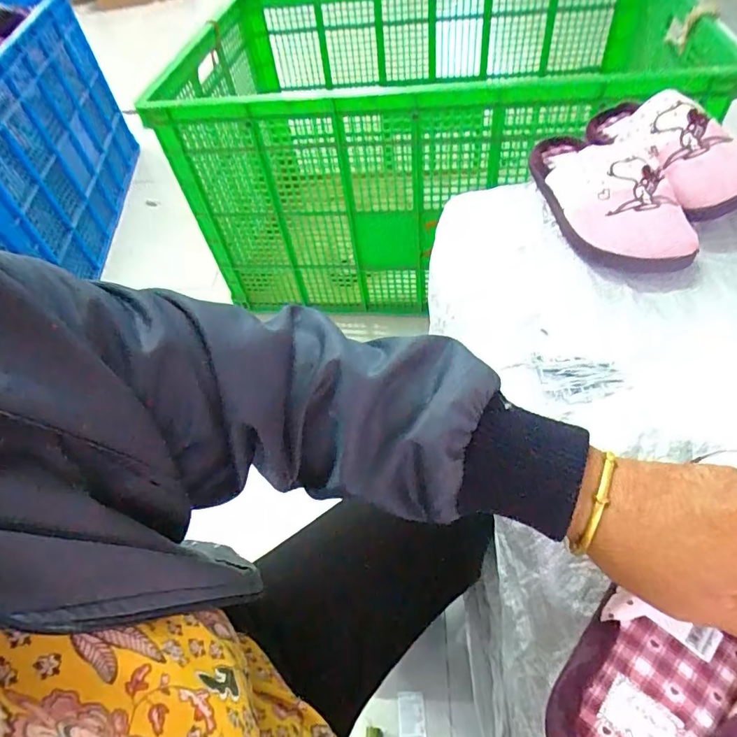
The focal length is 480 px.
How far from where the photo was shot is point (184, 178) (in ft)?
3.102

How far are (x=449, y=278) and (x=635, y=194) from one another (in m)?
0.200

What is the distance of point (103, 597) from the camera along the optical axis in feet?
0.584

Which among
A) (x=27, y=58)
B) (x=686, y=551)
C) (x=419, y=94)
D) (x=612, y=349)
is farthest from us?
(x=27, y=58)

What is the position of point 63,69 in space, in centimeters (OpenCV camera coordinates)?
(-81.9, -80.4, 129.1)

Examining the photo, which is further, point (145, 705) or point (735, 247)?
point (735, 247)

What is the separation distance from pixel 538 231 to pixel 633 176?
0.101 metres

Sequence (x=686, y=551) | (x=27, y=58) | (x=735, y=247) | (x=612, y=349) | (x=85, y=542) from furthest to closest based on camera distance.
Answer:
(x=27, y=58)
(x=735, y=247)
(x=612, y=349)
(x=686, y=551)
(x=85, y=542)

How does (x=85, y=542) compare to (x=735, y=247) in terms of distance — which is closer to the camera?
(x=85, y=542)

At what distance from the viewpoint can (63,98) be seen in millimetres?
1313

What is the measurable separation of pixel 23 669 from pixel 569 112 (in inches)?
37.25

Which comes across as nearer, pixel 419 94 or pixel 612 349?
pixel 612 349

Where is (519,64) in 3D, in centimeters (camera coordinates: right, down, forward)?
(41.0, -82.3, 130.0)

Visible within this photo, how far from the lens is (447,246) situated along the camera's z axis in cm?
56.2

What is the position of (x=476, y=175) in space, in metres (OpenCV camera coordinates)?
(0.202, -0.361, 0.896)

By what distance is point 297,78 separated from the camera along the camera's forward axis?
1.520m

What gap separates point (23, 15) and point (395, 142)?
1.132m

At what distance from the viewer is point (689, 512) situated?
0.238m

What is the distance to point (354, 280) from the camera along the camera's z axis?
3.769ft

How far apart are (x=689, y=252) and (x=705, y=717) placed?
0.382 metres

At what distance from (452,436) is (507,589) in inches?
7.86

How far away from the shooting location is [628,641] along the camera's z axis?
0.270m

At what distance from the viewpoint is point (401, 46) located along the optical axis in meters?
1.342
